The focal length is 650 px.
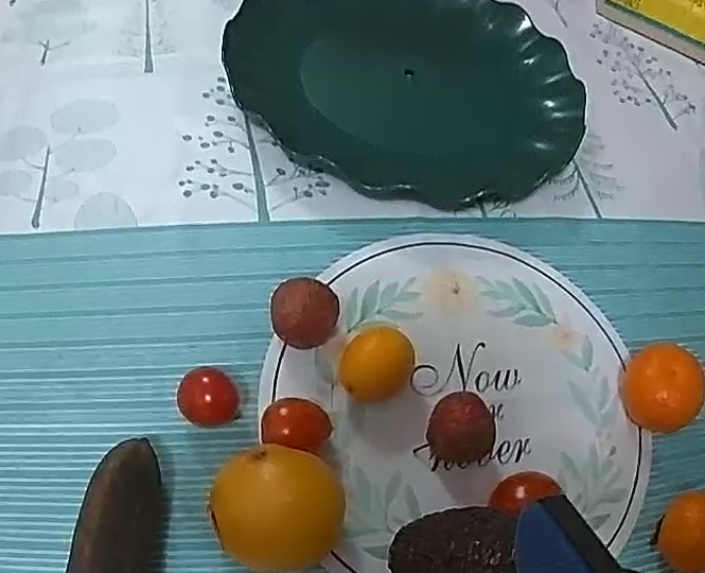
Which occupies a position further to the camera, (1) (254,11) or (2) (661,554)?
(1) (254,11)

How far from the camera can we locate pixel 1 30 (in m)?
0.418

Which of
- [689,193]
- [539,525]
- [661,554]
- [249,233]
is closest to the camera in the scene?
[539,525]

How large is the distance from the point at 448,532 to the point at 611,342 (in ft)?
0.538

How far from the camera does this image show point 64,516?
0.251m

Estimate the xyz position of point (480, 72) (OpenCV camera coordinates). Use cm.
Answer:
(9.3, -14.8, 43.5)

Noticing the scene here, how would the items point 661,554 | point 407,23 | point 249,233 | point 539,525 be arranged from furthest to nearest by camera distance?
point 407,23 → point 249,233 → point 661,554 → point 539,525

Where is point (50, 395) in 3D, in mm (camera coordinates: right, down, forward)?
(-141, 51, 280)

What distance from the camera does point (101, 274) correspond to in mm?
317

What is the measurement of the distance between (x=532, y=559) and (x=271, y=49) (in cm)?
37.4

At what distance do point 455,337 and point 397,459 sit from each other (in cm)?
7.2

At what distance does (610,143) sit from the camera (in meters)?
0.430

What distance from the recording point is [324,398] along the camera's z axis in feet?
0.986

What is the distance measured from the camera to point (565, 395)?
1.050 feet

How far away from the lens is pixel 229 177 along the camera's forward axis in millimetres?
363

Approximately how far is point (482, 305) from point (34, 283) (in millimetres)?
235

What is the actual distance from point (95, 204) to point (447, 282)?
7.77 inches

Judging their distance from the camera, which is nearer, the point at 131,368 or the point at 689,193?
the point at 131,368

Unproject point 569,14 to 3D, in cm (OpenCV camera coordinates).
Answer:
(19.7, -23.6, 51.6)

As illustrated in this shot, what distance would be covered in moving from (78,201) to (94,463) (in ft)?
0.502

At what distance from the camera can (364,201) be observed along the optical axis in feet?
1.202

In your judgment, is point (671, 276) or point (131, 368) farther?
point (671, 276)

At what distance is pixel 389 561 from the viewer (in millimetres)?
249
